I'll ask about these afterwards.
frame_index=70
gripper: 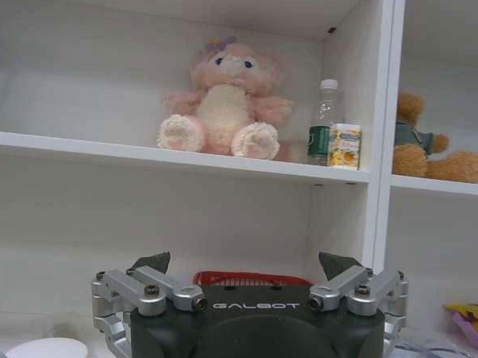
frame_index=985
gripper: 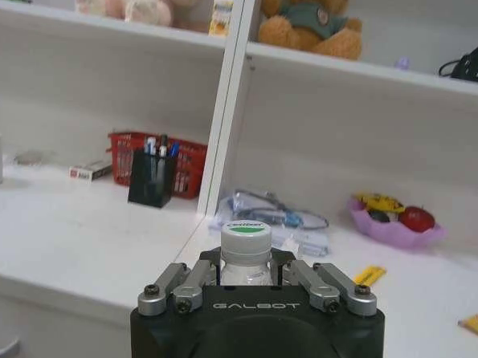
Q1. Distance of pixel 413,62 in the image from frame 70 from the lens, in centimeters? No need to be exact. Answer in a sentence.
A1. Measured from the camera, pixel 413,62 in the image from frame 70 is 79 centimeters away.

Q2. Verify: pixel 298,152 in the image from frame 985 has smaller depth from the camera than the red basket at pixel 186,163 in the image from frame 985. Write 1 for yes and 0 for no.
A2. 0

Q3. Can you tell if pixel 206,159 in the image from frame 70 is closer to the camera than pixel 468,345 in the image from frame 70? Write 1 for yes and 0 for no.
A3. 1

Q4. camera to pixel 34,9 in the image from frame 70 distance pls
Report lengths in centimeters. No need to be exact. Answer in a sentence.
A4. The camera sees pixel 34,9 in the image from frame 70 at a depth of 66 centimeters.

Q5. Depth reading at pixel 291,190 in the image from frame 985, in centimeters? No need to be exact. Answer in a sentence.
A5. Pixel 291,190 in the image from frame 985 lies at roughly 87 centimeters from the camera.

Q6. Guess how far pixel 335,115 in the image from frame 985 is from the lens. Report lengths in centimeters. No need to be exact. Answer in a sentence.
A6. Pixel 335,115 in the image from frame 985 lies at roughly 82 centimeters from the camera.

